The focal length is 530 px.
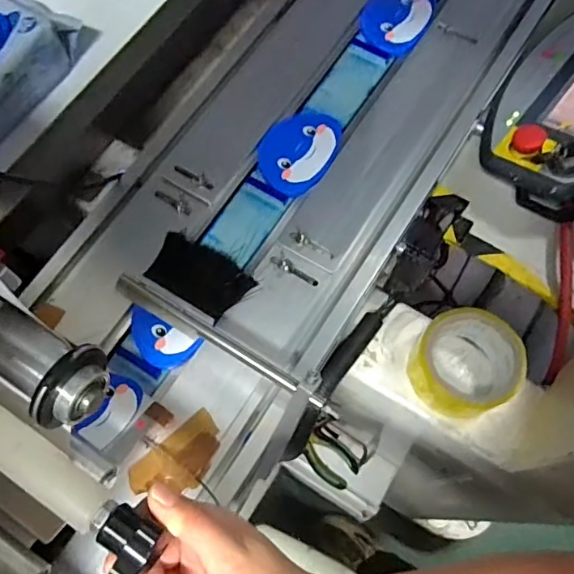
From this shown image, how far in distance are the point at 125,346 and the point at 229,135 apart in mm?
230

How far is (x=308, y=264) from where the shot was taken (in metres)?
0.478

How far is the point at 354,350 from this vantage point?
1.722ft

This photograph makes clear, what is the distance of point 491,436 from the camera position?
0.518 m

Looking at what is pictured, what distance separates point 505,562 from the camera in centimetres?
30.2

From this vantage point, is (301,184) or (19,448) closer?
(19,448)

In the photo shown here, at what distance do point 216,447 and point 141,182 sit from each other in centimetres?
26.4

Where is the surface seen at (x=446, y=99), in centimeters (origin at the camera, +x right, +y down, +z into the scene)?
(15.8, -18.6, 56.1)

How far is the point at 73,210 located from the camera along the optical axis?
1.986 feet

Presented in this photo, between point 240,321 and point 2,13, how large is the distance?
406 millimetres

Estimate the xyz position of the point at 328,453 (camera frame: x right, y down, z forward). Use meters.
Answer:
(0.059, 0.243, 0.751)

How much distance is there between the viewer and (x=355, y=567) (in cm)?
107.6

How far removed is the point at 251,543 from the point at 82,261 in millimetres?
311

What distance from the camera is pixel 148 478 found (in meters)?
0.394

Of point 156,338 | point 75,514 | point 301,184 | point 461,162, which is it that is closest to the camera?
point 75,514

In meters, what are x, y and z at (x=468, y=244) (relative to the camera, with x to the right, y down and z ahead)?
(0.179, -0.040, 0.542)

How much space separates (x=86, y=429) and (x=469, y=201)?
16.59 inches

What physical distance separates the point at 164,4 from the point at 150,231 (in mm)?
334

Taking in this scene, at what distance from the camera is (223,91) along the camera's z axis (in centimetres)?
55.2

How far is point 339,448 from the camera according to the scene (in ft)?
2.464

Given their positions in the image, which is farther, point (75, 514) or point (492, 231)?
point (492, 231)

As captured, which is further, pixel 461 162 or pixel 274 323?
pixel 461 162

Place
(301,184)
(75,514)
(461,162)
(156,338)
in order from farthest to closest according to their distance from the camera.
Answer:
(461,162)
(301,184)
(156,338)
(75,514)
